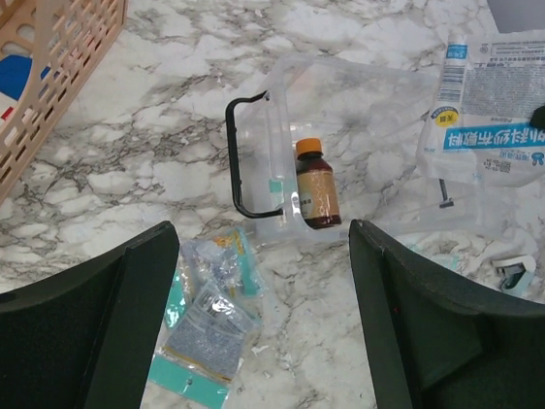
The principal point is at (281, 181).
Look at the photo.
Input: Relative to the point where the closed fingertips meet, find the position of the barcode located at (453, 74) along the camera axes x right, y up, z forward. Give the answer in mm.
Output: [136, 98, 134]
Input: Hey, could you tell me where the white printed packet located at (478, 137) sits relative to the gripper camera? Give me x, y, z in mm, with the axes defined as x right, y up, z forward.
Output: [145, 32, 277]
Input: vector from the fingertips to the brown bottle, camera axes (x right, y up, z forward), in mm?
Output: [43, 24, 253]
